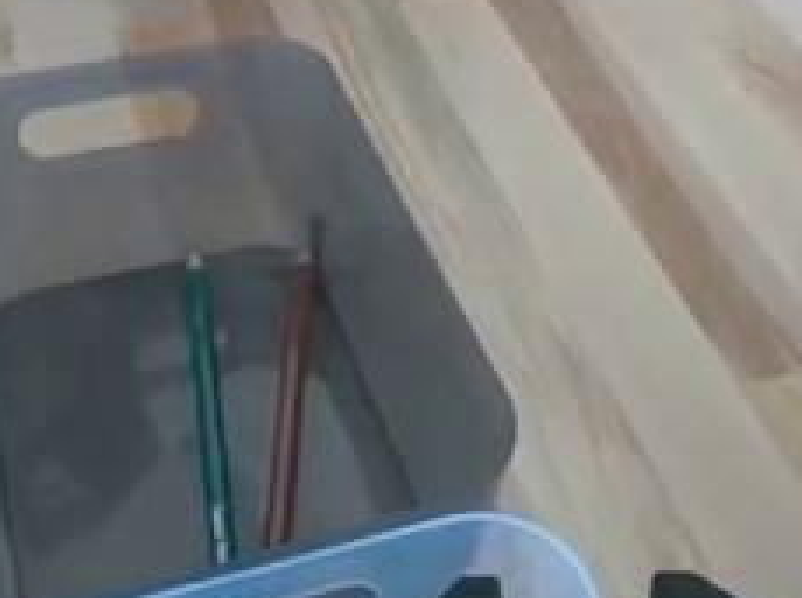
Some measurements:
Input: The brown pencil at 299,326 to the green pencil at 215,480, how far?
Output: About 0.072 m
